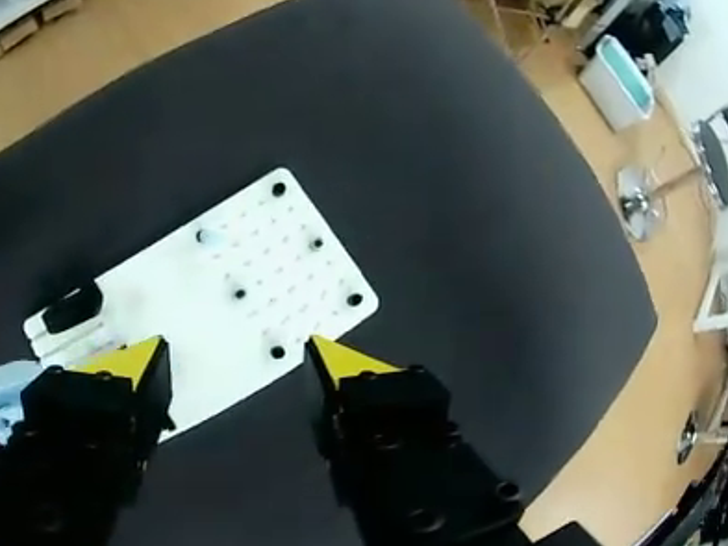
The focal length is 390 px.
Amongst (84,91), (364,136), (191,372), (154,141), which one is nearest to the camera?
(191,372)

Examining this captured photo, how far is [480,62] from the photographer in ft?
1.487

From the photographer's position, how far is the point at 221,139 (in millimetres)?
344

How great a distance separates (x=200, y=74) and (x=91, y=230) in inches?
7.90

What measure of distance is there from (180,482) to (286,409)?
120 mm

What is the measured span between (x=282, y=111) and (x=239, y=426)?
1.006ft

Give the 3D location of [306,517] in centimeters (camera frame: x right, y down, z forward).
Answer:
(-3.5, 23.9, 32.5)

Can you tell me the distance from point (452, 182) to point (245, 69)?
254 mm

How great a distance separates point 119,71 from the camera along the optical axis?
101.1cm

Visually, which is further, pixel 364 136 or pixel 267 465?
pixel 364 136

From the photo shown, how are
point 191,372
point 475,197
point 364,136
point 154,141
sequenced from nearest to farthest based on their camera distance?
point 191,372 < point 154,141 < point 364,136 < point 475,197

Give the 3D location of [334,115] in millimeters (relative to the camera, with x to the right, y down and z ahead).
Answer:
(-26, -161, 381)

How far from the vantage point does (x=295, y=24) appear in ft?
1.265

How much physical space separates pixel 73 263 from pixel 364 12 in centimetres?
44.6

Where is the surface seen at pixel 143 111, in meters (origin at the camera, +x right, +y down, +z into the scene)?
(-0.218, -0.161, 0.325)

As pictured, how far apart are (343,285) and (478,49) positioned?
1.218 ft

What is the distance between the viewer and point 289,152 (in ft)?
1.186

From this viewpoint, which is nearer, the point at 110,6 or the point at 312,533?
the point at 312,533

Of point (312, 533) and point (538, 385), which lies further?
point (538, 385)

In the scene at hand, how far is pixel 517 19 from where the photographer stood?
62.42 inches

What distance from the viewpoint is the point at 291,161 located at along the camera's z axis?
361 mm

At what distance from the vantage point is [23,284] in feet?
0.888

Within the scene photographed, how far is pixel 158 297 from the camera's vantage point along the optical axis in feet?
0.997
